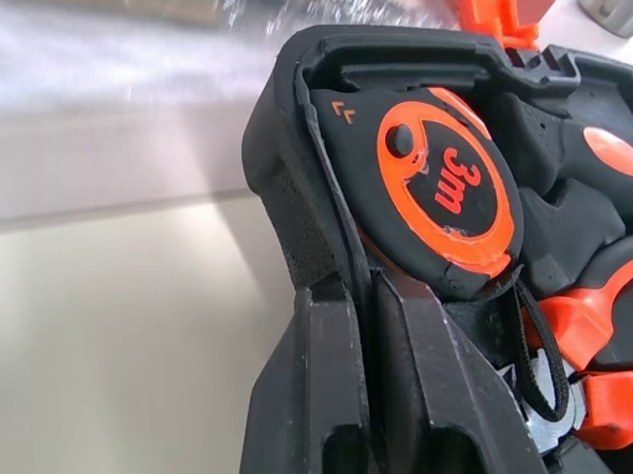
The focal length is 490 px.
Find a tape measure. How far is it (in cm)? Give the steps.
Location: (421, 168)
Edges: (389, 90), (473, 296)
Span in the image = sqrt((473 - 389)**2 + (296 - 90)**2) = 222 px
Real span ~ 5.4 cm
Depth = focal length * real span / span in the image = 490 * 5.4 / 222 = 11.9 cm
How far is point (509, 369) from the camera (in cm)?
11.8
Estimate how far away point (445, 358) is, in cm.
6.7
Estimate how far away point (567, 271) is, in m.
0.13
